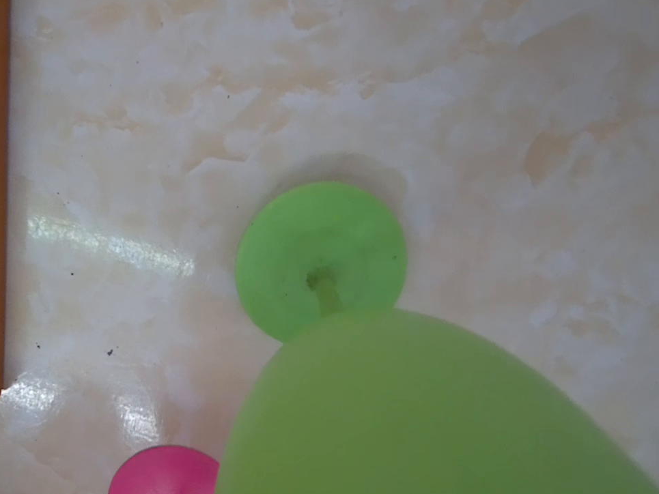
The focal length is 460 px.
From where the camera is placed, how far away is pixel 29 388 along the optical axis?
201 millimetres

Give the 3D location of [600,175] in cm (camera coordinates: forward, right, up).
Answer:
(23.1, 10.7, 2.7)

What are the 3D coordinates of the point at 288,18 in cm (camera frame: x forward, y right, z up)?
(19.7, -1.9, 8.7)

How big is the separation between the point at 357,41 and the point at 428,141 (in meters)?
0.049

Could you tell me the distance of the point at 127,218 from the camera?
7.75 inches

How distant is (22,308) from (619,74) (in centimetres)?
27.4

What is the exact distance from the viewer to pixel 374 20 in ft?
0.667

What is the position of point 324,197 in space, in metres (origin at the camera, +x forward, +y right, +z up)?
(0.202, -0.004, 0.019)

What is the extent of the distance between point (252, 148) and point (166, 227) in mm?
51

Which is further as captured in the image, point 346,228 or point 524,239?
point 524,239

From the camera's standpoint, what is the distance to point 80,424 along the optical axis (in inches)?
8.24

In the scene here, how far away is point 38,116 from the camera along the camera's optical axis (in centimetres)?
18.3

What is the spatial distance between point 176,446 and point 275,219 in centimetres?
12.2

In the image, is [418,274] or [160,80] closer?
[160,80]

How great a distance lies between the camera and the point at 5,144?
0.583ft

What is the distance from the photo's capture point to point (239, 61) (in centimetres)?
19.6

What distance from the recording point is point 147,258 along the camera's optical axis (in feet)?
0.661

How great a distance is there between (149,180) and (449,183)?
13.0 cm

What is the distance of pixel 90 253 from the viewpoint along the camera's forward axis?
0.196m

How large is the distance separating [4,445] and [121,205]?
0.141 metres
